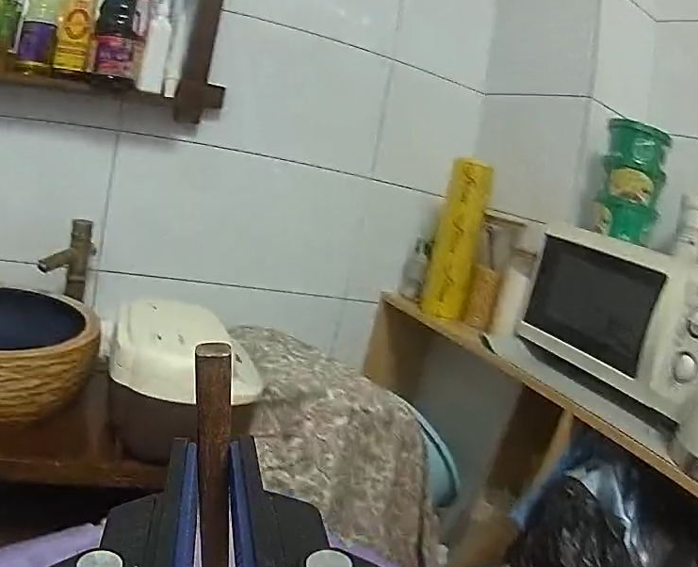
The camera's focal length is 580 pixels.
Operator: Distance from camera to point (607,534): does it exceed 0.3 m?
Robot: yes
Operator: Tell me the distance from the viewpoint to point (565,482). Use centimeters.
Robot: 86.5
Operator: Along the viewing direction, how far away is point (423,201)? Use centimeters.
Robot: 147.0
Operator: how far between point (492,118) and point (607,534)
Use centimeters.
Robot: 104.5
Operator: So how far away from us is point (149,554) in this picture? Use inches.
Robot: 3.1
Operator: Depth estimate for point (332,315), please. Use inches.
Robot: 56.2
